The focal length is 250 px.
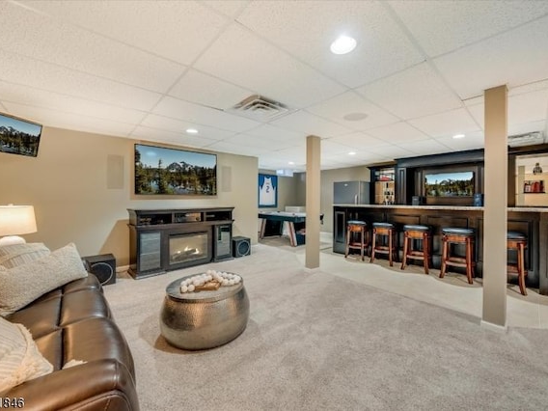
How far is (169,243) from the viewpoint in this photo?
4424 millimetres

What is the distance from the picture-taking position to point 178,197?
5193 mm

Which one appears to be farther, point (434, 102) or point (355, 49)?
point (434, 102)

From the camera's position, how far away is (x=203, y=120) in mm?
3546

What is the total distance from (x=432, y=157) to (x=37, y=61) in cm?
709

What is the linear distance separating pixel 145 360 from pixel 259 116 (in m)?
2.87

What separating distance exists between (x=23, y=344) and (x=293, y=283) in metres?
3.00

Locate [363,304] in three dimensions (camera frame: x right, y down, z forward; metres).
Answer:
(1.05, 1.16, 2.95)

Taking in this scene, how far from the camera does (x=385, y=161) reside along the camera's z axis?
24.2 ft

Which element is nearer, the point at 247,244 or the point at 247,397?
the point at 247,397

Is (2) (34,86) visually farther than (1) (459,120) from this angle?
No

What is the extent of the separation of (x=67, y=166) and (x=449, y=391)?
5277 mm

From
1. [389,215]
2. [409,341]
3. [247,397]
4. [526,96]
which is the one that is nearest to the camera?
[247,397]

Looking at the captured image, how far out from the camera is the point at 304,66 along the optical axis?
2.11m

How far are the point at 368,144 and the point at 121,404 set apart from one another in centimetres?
511

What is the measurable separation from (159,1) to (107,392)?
189 cm

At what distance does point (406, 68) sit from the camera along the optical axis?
2.13 meters

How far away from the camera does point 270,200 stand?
31.0ft

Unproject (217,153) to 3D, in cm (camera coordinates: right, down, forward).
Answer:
(-125, -115, 570)

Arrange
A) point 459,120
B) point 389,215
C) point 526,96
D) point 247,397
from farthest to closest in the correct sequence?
point 389,215 → point 459,120 → point 526,96 → point 247,397

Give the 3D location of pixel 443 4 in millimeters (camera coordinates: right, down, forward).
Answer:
(975, -1156, 1431)

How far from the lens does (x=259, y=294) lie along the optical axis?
324 cm

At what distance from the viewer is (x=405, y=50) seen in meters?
1.87
